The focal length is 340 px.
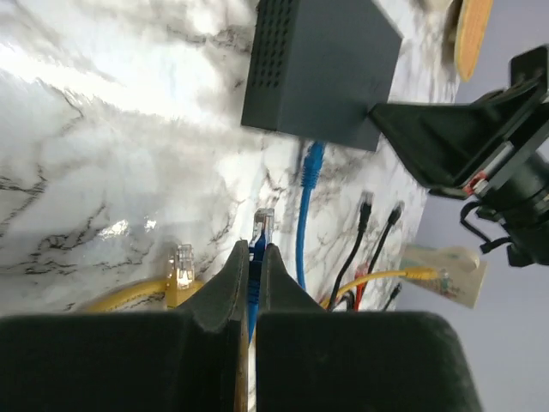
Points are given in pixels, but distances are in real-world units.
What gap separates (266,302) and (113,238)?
89 mm

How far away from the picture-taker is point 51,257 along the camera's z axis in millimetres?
123

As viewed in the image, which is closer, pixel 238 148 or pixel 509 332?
pixel 238 148

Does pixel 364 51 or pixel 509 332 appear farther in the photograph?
pixel 509 332

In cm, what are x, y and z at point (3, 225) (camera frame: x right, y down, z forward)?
(-8.9, 0.5, 10.8)

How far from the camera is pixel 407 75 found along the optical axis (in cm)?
39.5

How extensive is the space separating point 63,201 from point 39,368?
0.108 meters

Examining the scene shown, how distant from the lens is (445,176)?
0.824 ft

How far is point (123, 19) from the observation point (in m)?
0.122

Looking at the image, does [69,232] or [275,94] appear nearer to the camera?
[69,232]

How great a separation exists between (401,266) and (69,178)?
0.626 metres

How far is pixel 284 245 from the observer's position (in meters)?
0.262

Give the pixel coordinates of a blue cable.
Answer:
[251, 283]

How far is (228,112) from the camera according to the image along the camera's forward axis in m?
0.177

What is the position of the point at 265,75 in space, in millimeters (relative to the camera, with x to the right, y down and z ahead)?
(-6, -70, 175)

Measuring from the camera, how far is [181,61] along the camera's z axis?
14.6 centimetres

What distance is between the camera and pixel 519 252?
1.000 ft

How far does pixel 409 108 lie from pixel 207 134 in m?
0.165
